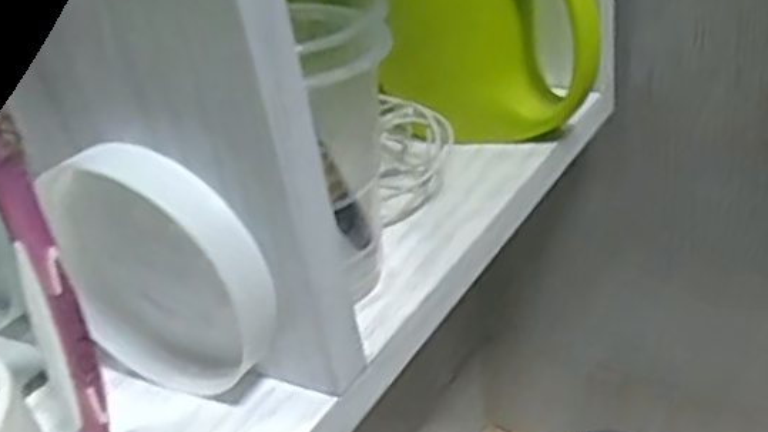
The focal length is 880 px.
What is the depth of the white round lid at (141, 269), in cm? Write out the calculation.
Edge pixels: (112, 142), (214, 396)
Real span ≈ 8.2 cm
Span in pixels = √((214 − 112)² + (396 − 142)²) = 274 px
Distance from the camera = focal length × real span ÷ span in pixels = 880 × 8.2 ÷ 274 = 26.3 cm
